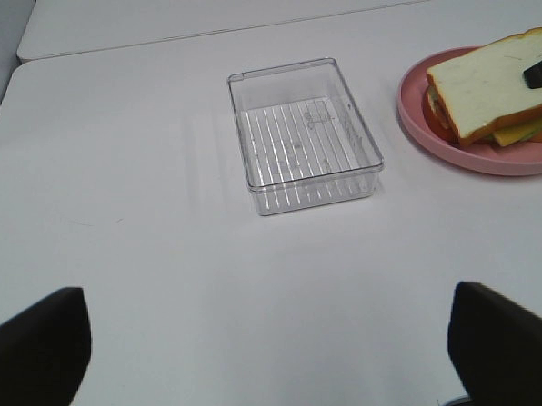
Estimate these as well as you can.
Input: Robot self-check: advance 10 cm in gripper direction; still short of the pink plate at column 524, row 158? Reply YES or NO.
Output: YES.
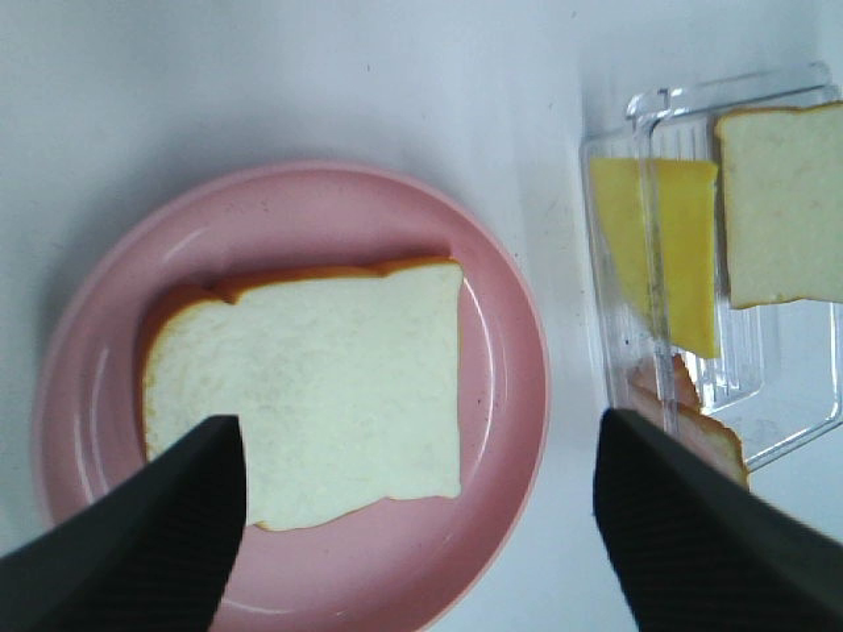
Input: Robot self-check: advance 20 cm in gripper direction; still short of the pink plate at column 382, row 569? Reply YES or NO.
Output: NO.
